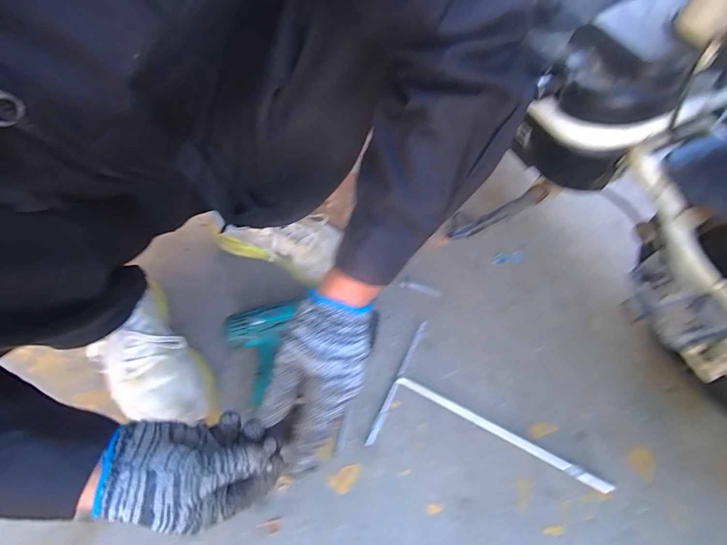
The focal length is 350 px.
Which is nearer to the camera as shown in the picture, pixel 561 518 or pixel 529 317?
pixel 561 518

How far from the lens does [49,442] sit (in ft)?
0.863

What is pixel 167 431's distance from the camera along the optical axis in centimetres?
31.5

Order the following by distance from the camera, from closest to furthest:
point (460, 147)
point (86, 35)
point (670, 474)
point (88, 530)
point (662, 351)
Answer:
1. point (86, 35)
2. point (460, 147)
3. point (88, 530)
4. point (670, 474)
5. point (662, 351)

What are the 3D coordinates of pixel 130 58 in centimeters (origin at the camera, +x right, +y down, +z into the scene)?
(-9.4, -8.6, 14.2)

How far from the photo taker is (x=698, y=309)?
0.366 metres

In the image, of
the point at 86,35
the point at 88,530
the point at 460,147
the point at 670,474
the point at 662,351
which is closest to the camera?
the point at 86,35

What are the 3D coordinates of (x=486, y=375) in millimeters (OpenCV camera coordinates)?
(182, 153, 524)

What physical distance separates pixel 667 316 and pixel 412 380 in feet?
0.994

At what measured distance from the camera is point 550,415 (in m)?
0.492

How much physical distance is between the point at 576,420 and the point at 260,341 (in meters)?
0.450

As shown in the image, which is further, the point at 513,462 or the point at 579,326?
the point at 579,326

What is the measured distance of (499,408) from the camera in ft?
1.629

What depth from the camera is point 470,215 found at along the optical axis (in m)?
0.642

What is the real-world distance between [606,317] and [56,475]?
0.701m

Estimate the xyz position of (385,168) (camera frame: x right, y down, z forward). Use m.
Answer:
(0.017, -0.082, 0.277)

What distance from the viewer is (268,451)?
12.70 inches

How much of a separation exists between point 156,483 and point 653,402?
61.2 centimetres

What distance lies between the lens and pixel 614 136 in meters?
0.417

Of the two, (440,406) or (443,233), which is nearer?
(440,406)

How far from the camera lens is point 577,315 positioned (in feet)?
1.922

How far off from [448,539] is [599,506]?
192 millimetres

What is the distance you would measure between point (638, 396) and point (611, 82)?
420 mm
